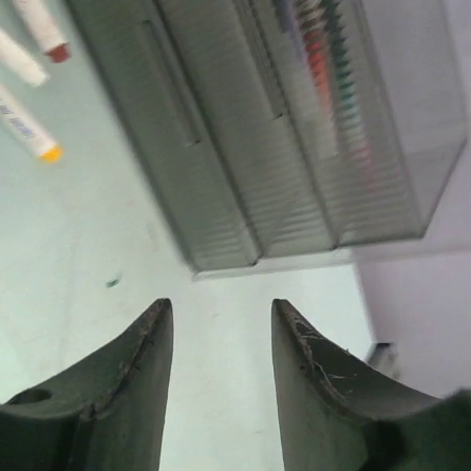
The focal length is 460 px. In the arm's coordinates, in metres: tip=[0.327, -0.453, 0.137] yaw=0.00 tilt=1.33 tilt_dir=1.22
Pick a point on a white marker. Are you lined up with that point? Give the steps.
White marker: at (46, 147)
Going straight down, the gripper lands at: (20, 331)
Gap right in the picture ≈ -0.001 m
Gap up in the picture ≈ 0.096 m
Picture right, in the arm's axes = (cos(yaw), sin(yaw)) = (cos(0.00), sin(0.00)) = (1.000, 0.000)
Picture up, in the arm's axes = (-sin(yaw), cos(yaw)) = (0.000, 1.000)
Move = gap right × picture right + gap up × picture up = -0.001 × (1.000, 0.000) + 0.096 × (0.000, 1.000) = (-0.001, 0.096) m
New position = tip + move = (0.327, -0.453) + (-0.001, 0.096) = (0.326, -0.357) m
Length of the move = √((-0.001)² + 0.096²) = 0.096 m
Lined up (within 0.02 m)? 0.096 ≥ 0.02, so no
